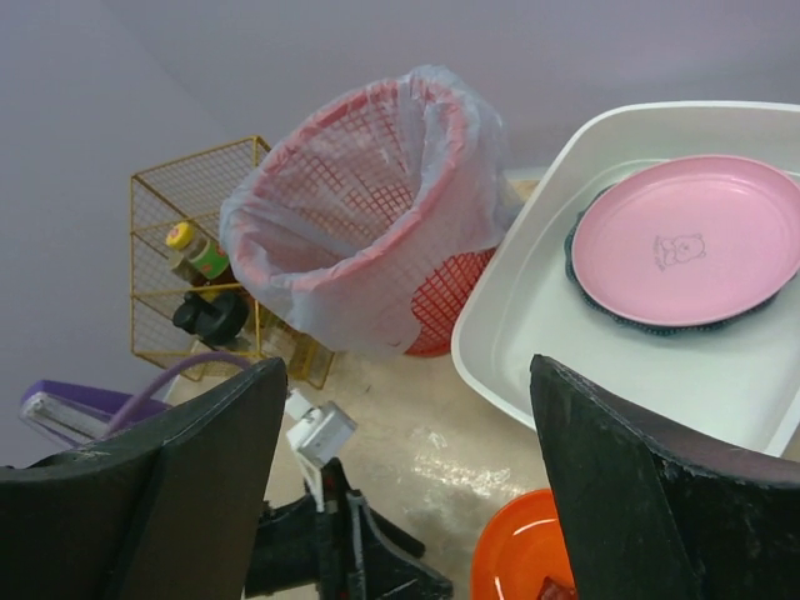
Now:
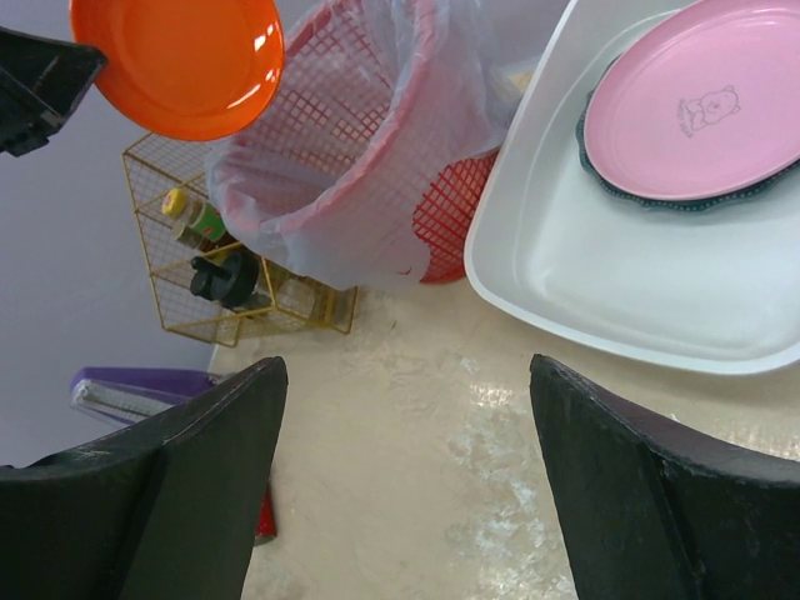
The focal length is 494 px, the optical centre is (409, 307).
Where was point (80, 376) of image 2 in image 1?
[37, 388]
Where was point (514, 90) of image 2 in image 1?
[515, 198]
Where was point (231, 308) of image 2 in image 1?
[211, 345]
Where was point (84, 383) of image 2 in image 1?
[40, 396]
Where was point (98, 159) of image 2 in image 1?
[103, 175]
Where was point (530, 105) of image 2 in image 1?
[529, 214]
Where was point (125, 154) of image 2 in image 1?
[134, 177]
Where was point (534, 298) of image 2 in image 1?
[508, 387]
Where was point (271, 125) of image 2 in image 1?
[290, 183]
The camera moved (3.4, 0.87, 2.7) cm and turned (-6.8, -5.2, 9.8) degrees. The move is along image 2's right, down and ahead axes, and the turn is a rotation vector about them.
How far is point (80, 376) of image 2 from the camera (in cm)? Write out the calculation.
Same point in image 1: (37, 388)
Lens distortion: small
Without the rotation = (37, 388) rotated by (6.8, 5.2, -9.8) degrees = (121, 379)
Parallax in x = 121 - 80 = 41 px
Pixels from centre = 121 - 409 = -288 px
Depth = (focal length × move right - pixels from centre × move ahead) / parallax = (494 × 3.4 - (-288) × 2.7) / 41 = (1679.6 - (-777.6)) / 41 = 2457.2 / 41 = 59.9 cm
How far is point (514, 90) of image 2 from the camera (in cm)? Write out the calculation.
Same point in image 1: (515, 198)
Lens distortion: small
Without the rotation = (515, 198) rotated by (6.8, 5.2, -9.8) degrees = (541, 110)
Parallax in x = 541 - 514 = 27 px
Pixels from centre = 541 - 409 = 132 px
Depth = (focal length × move right - pixels from centre × move ahead) / parallax = (494 × 3.4 - 132 × 2.7) / 27 = (1679.6 - 356.4) / 27 = 1323.2 / 27 = 49.0 cm
